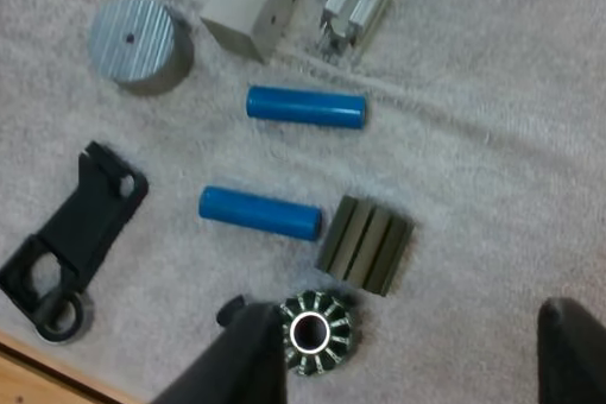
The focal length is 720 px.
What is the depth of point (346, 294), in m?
0.384
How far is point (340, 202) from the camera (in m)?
0.373
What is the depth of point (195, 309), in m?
0.392
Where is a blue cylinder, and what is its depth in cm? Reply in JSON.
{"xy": [228, 206], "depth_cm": 38.7}
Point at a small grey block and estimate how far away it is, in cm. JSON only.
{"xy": [250, 4], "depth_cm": 37.9}
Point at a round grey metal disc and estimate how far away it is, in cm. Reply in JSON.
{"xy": [139, 42], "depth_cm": 39.4}
